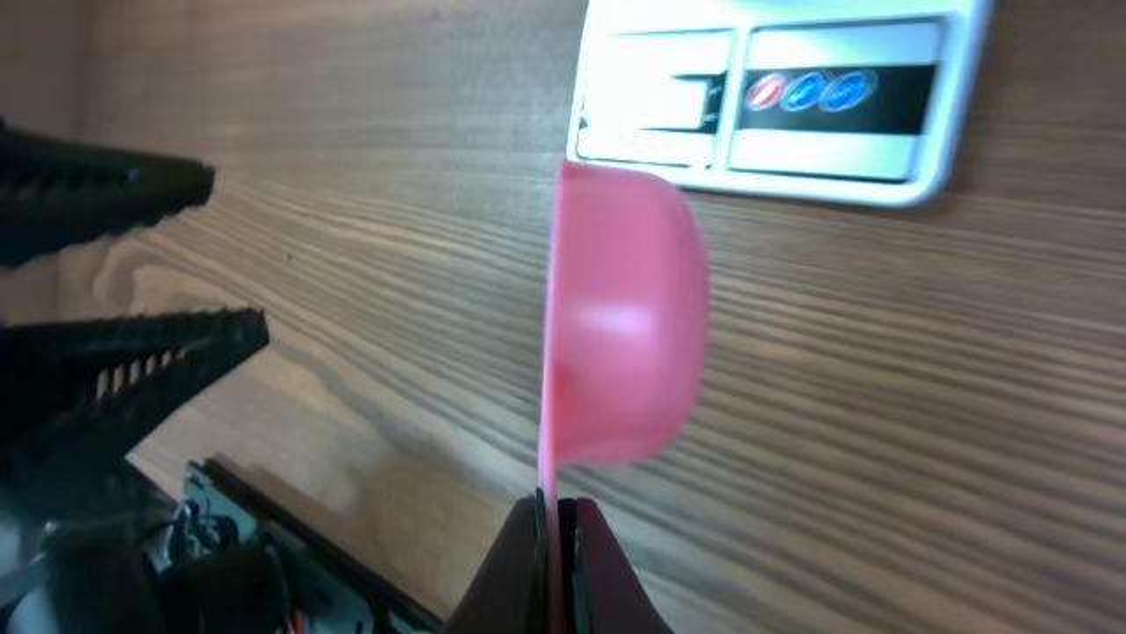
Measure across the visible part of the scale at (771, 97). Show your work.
Actual size ≈ 15.4 cm
Opposite edges: (574, 103), (966, 103)
Size in the image = 966 - 574 = 392 px
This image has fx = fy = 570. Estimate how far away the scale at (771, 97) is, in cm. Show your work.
Distance = focal length * actual size / size in the image = 570 * 15.4 / 392 = 22.4 cm
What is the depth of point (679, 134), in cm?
24.2
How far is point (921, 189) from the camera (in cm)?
19.6
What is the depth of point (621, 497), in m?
0.271
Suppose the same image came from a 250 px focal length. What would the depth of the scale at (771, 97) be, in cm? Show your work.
Distance = focal length * actual size / size in the image = 250 * 15.4 / 392 = 9.8 cm
